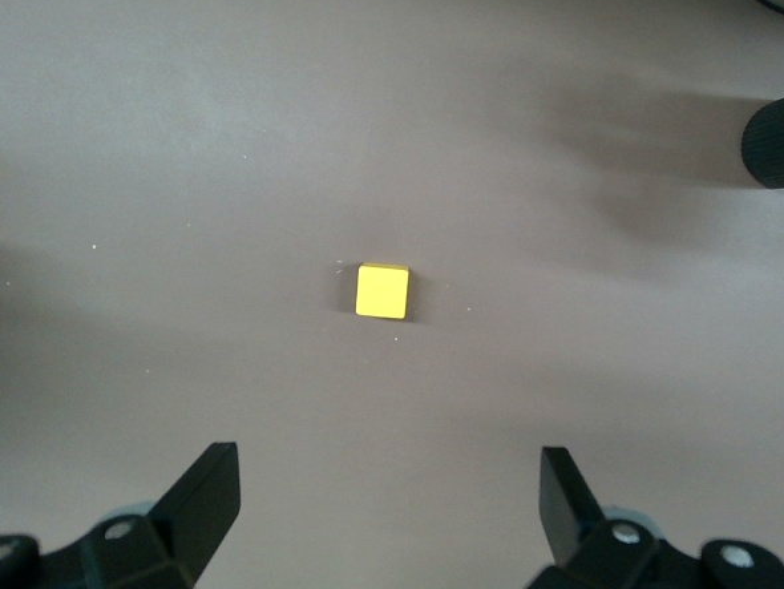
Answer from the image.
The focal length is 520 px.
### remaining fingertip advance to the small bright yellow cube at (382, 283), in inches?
14.0in.

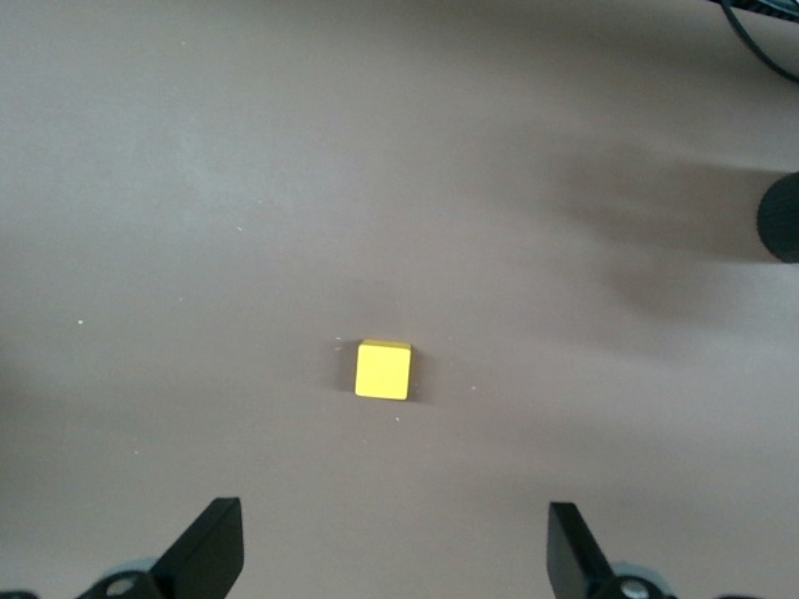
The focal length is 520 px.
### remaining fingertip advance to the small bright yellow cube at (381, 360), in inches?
13.2in.

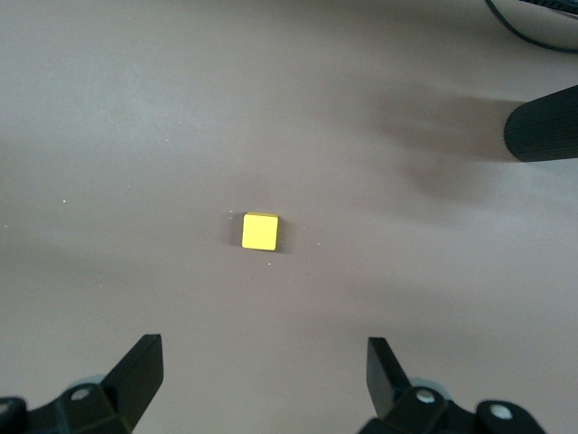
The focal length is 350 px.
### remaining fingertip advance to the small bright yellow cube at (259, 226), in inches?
14.0in.

